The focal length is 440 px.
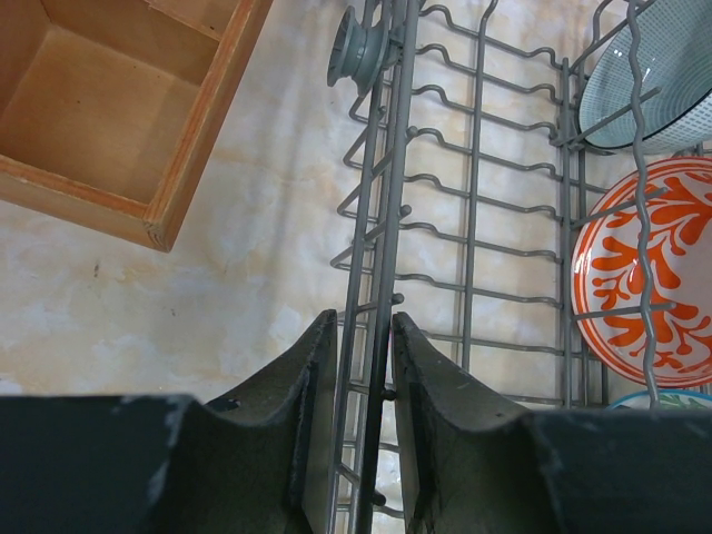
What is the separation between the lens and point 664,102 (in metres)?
0.261

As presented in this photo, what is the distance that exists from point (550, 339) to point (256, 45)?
0.797ft

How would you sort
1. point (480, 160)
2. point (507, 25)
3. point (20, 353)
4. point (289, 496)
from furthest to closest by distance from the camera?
point (507, 25) > point (480, 160) > point (20, 353) > point (289, 496)

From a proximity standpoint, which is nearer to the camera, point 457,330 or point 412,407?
point 412,407

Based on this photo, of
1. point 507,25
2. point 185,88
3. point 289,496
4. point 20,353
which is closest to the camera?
point 289,496

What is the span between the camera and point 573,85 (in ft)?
1.025

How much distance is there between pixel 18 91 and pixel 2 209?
2.17 inches

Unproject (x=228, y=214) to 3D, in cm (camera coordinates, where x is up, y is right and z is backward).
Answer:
(2.7, -6.7, -21.8)

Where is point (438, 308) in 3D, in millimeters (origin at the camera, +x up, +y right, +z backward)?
(-23, 43, -244)

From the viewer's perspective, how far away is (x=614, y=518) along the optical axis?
0.029 m

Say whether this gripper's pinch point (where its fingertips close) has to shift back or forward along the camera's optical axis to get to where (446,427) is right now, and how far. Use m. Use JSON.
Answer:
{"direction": "back", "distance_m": 0.108}

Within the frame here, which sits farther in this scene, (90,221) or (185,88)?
(185,88)

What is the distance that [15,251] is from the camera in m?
0.185

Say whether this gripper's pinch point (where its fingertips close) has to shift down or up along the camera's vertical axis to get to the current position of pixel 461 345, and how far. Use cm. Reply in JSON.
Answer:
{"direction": "down", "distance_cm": 2.4}

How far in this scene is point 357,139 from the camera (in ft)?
0.797

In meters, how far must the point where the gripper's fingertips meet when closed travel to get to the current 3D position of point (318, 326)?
0.025

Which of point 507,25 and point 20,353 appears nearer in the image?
point 20,353

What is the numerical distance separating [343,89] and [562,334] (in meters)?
0.199

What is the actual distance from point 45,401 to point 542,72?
34.6cm

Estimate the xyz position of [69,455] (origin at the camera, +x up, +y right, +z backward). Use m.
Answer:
(-0.014, -0.022, -0.032)

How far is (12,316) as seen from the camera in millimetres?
181

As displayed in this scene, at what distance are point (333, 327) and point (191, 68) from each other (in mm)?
156

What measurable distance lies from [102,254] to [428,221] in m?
0.168

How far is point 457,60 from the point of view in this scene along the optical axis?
28.4 centimetres

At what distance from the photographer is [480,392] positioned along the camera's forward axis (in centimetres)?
8.1

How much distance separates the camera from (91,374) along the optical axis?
186mm

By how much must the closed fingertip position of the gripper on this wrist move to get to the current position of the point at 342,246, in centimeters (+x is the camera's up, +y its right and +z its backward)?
(3.1, -1.1, -8.4)
